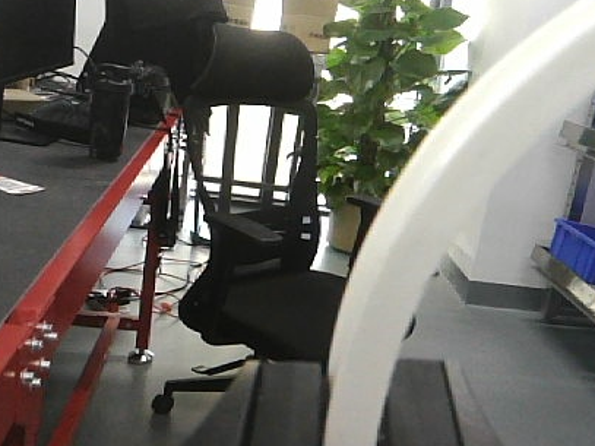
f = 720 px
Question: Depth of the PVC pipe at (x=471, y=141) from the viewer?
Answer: roughly 0.084m

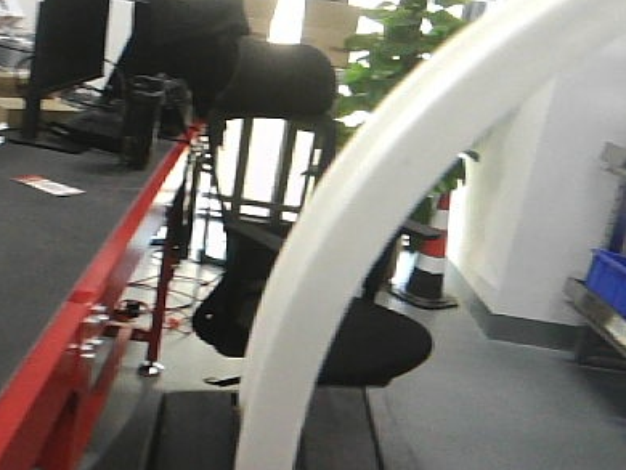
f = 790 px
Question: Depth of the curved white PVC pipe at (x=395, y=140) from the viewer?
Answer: roughly 0.088m

